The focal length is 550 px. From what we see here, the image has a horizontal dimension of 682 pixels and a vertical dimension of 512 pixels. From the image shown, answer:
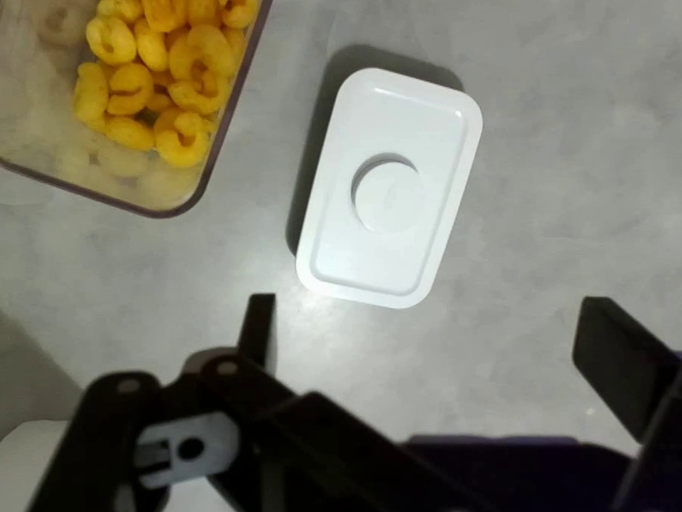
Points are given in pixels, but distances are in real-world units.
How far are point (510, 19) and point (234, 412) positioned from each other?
0.38 meters

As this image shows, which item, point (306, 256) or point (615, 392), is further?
point (306, 256)

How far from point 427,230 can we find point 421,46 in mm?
130

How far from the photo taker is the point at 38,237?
15.36 inches

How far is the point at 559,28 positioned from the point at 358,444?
0.40 meters

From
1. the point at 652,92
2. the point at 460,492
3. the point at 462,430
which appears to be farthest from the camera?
the point at 462,430

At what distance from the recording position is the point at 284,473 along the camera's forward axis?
95 mm

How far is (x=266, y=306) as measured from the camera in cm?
14.5

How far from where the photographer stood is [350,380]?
1.521 ft

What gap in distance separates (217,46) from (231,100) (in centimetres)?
4.2

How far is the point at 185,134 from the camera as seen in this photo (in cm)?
34.4

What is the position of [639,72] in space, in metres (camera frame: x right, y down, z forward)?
(0.224, -0.138, 0.421)

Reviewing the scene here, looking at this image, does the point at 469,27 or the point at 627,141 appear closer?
the point at 469,27

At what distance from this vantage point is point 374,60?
38.9cm

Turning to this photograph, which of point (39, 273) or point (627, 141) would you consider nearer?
point (39, 273)

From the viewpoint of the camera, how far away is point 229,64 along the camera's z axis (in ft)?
1.10

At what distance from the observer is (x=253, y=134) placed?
1.288ft

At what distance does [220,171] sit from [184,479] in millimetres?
310

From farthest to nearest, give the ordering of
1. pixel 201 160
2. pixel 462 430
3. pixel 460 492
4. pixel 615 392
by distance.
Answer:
pixel 462 430 → pixel 201 160 → pixel 615 392 → pixel 460 492

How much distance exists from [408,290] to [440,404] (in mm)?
124

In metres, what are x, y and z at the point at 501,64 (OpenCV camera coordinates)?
(0.116, -0.139, 0.403)

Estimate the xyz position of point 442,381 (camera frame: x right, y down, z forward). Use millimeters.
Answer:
(87, 108, 478)

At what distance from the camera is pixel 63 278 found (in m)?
0.40
